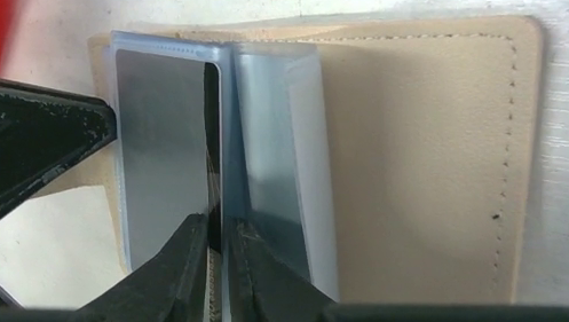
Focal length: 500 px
At what distance from the camera does the spot at pixel x=368, y=136 appear? No need to be exact.
=> 12cm
Quick one: the spot at pixel x=187, y=236 or the spot at pixel x=78, y=71, which is farther out from the camera?
=> The spot at pixel x=78, y=71
How far apart are the spot at pixel x=187, y=236 and the spot at pixel x=14, y=94 in real space, point to point? No need to be exact.
=> 8cm
Which object has the greater depth, the spot at pixel x=14, y=94 or the spot at pixel x=93, y=249?
=> The spot at pixel x=93, y=249
Could you figure out which of the spot at pixel x=78, y=195 and the spot at pixel x=187, y=143 is farther away?
=> The spot at pixel x=78, y=195
Report the point-to-point distance between the spot at pixel x=78, y=71 and the spot at pixel x=187, y=143. No need to be exact.
=> 9cm
